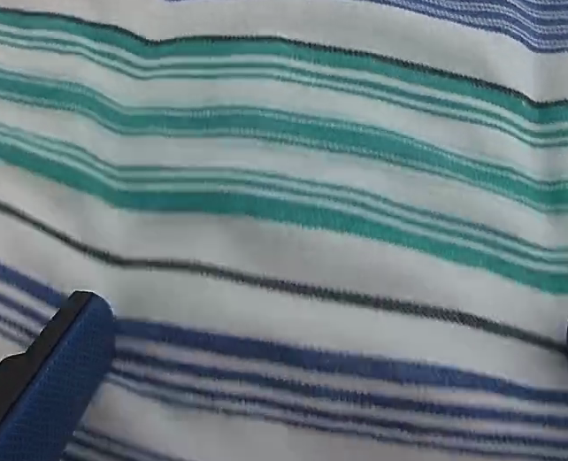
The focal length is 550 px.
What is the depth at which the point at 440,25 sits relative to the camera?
0.129 m

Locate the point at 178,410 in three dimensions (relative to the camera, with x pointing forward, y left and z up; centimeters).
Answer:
(10.1, 2.1, -3.5)

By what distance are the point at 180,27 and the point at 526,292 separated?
0.353 ft

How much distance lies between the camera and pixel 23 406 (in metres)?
0.074

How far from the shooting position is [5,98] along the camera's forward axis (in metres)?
0.133

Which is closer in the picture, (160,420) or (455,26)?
(160,420)

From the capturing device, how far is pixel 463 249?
0.109 m

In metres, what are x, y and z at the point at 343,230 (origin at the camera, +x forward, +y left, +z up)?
(0.113, -0.012, 0.000)

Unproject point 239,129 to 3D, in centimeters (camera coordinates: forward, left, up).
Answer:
(12.3, 1.0, 2.3)

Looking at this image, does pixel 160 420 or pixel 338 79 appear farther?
pixel 338 79

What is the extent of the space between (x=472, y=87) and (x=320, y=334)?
6.8cm

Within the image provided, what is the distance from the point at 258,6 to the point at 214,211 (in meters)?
0.058

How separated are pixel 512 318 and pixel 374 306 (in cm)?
2.9

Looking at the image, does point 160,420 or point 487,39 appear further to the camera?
point 487,39

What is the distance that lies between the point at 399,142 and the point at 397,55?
0.081ft

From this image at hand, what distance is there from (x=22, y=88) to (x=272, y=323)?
9.3cm

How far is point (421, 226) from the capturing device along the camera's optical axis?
112 mm

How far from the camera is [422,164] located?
0.383ft

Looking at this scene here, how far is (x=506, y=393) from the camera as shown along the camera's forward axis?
0.321 feet

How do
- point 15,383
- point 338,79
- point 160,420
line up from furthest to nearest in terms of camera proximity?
point 338,79
point 160,420
point 15,383

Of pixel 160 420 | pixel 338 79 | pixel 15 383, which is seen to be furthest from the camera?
pixel 338 79

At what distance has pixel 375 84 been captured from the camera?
12.4 centimetres

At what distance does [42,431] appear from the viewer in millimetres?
78
